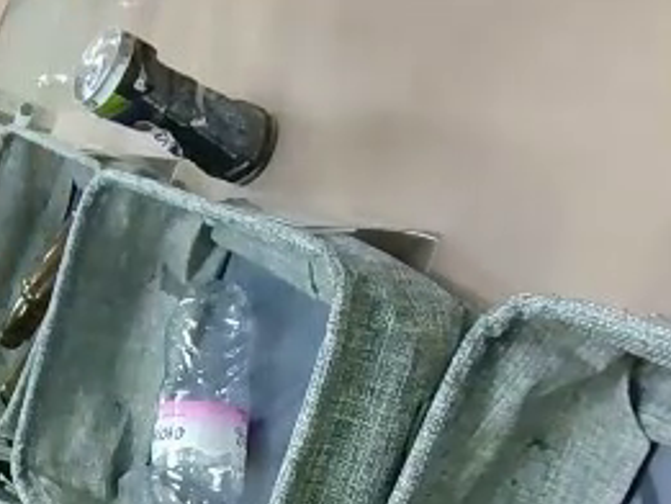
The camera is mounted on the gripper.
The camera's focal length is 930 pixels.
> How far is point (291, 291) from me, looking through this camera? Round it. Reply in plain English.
The distance from the camera to point (291, 291) is 22 inches.
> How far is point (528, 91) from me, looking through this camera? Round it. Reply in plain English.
The distance from the camera to point (528, 91) is 18 inches.
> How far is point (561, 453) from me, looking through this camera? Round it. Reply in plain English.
The distance from the camera to point (561, 453) is 14 inches.
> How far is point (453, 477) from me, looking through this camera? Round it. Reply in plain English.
The distance from the camera to point (453, 477) is 13 inches.
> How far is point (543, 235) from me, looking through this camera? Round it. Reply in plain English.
The distance from the camera to point (543, 235) is 17 inches.
